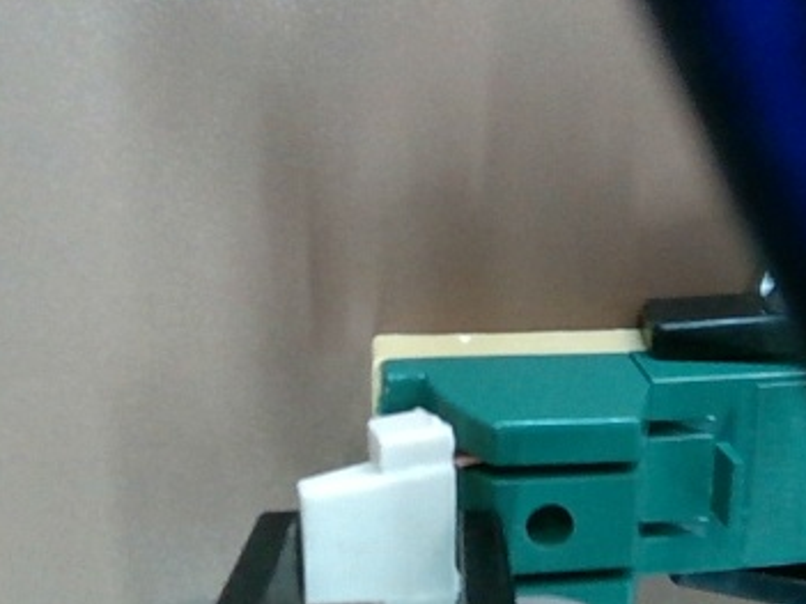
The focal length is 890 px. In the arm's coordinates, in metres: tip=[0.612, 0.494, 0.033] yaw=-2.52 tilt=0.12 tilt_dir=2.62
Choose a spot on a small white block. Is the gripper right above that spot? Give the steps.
Small white block: pixel (380, 527)
Where the gripper would land: (381, 568)
Offset right in the picture ≈ -0.001 m
Offset up in the picture ≈ 0.013 m
Picture right, in the arm's axes = (cos(yaw), sin(yaw)) = (cos(-2.52), sin(-2.52)) = (-0.813, -0.582)
Picture up, in the arm's axes = (-sin(yaw), cos(yaw)) = (0.582, -0.813)
Move = offset right * picture right + offset up * picture up = -0.001 * (-0.813, -0.582) + 0.013 * (0.582, -0.813) = (0.008, -0.010) m
Target = tip + move = (0.612, 0.494) + (0.008, -0.010) = (0.620, 0.484) m
Length of the move = sqrt(0.008^2 + (-0.010)^2) = 0.013 m
Lined up (within 0.02 m)? 0.013 < 0.02, so yes
